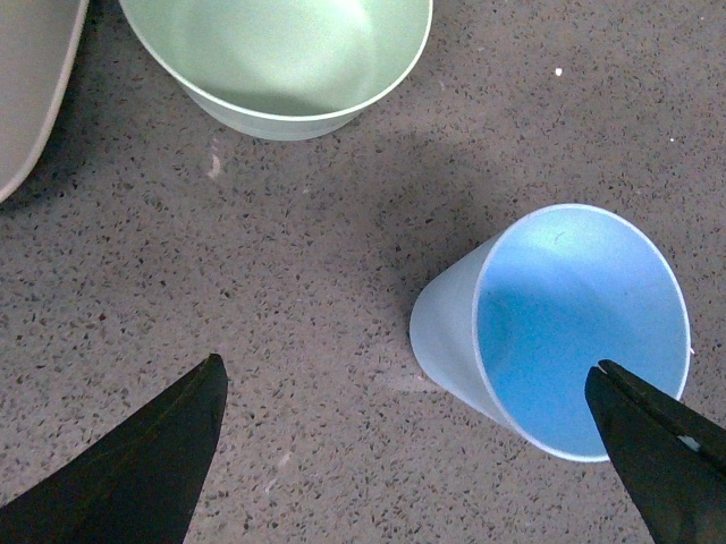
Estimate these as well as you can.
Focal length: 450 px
If you pull the cup at pixel (571, 289) toward the centre of the photo, on which side of it are you, left or right?
Left
If you counted objects on each side of the photo's vertical midline, which side's count, left or right, would leave out the cup at pixel (571, 289)?
Left
